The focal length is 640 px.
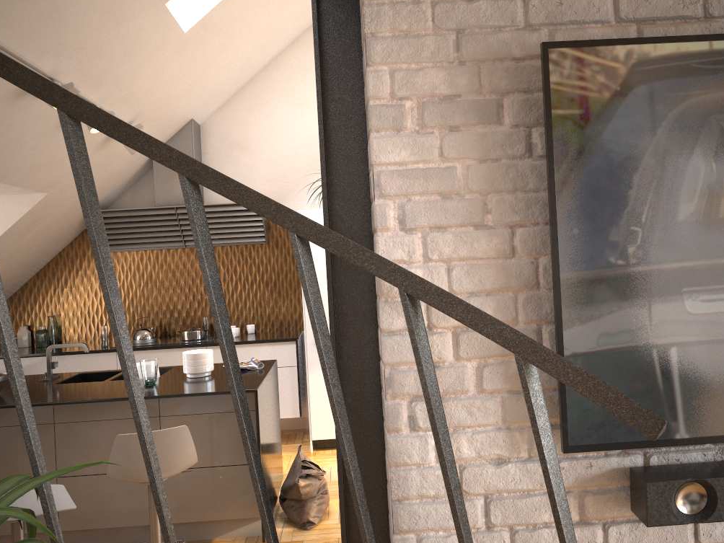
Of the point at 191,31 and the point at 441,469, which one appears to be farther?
the point at 191,31

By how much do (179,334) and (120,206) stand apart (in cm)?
133

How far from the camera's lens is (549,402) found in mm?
1382

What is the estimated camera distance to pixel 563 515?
46.3 inches

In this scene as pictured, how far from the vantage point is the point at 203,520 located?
375cm

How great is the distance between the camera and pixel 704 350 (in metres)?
1.32

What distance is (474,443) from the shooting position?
1.38 metres

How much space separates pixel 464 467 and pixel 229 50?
450 cm

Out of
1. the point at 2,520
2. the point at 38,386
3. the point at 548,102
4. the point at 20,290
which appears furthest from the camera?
the point at 20,290

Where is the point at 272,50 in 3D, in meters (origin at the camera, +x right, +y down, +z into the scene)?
(-0.82, -2.04, 5.82)

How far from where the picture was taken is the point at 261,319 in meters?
6.07

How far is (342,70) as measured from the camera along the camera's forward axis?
151 cm

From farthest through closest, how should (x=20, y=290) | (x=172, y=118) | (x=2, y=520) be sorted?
(x=20, y=290) > (x=172, y=118) > (x=2, y=520)

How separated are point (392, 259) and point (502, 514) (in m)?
0.59

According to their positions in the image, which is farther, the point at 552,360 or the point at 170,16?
the point at 170,16

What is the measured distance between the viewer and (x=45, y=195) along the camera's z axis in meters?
4.76

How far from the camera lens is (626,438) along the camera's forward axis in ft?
4.33

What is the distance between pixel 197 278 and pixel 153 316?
1.77 ft

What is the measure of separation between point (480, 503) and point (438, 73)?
3.04ft

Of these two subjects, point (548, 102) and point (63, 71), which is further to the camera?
point (63, 71)

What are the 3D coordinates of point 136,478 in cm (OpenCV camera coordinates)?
(-100, 92, 289)

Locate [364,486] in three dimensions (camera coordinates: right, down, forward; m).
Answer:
(0.01, 0.51, 1.54)

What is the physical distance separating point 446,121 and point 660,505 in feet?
2.95
